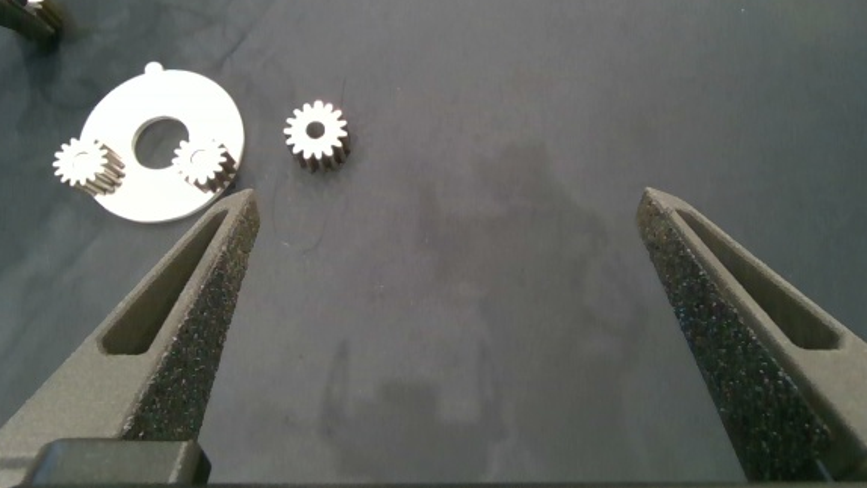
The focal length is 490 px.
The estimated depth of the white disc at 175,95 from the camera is 0.420 m.
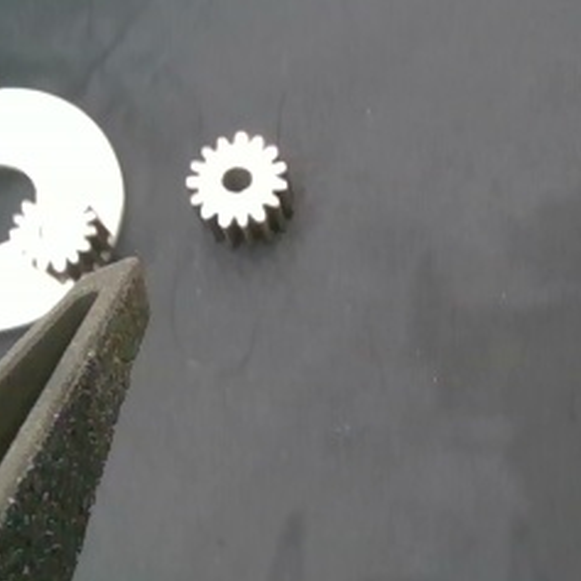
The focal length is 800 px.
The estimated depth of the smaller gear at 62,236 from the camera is 0.385 m.
